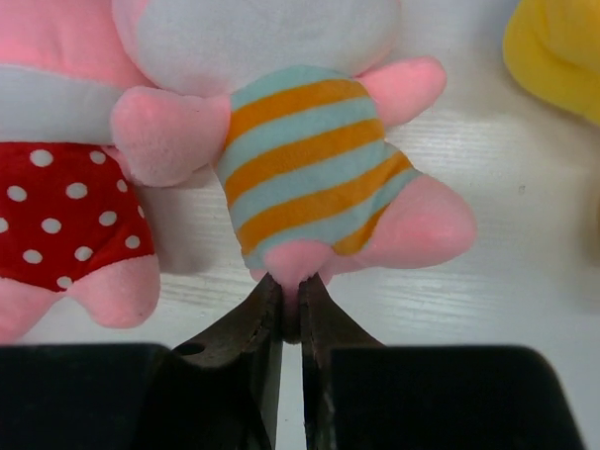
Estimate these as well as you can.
### Pixel (406, 39) vs pixel (190, 370): how much deeper into the scene is the first? Give it in mm.
Approximately 177 mm

### Report the depth value at pixel (450, 291). Give it in mm.
Approximately 232 mm

### What distance is pixel (281, 73) from the camera at? Give it in mm.
Approximately 149 mm

